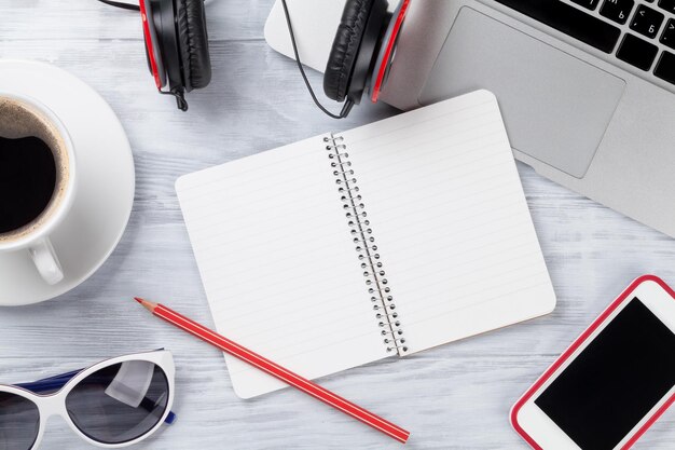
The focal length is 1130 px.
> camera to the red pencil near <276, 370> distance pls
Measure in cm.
64.6 cm or so.
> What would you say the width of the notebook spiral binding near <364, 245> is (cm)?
Approximately 1.1 cm.
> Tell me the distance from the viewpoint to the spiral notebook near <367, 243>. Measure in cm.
I'd estimate 65.4 cm.
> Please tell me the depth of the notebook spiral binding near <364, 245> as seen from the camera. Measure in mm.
Roughly 654 mm from the viewpoint.
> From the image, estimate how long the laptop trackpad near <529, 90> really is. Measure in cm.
I'd guess 10.3 cm.
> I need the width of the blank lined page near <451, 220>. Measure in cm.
roughly 8.9 cm
